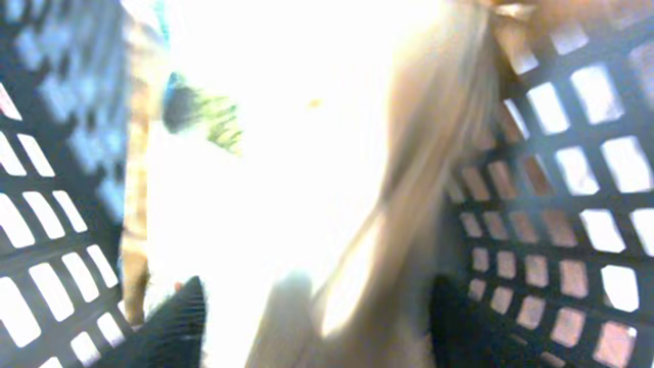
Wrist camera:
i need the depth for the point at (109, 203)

Approximately 21.1 cm

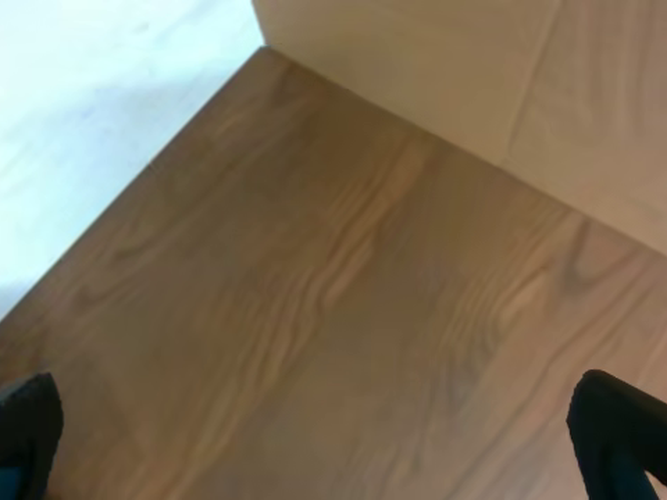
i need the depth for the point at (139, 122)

Approximately 61.0 cm

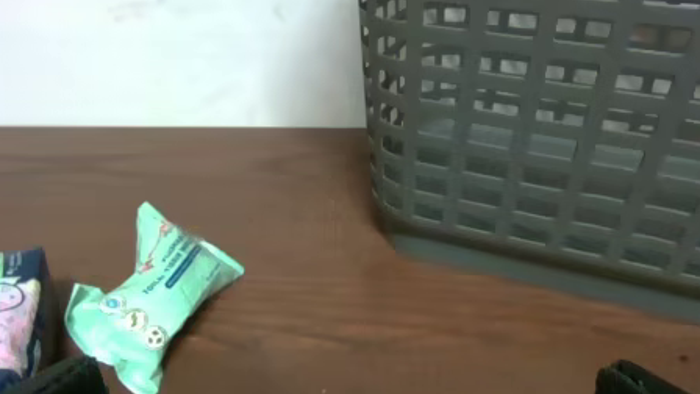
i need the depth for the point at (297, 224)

Approximately 44.0 cm

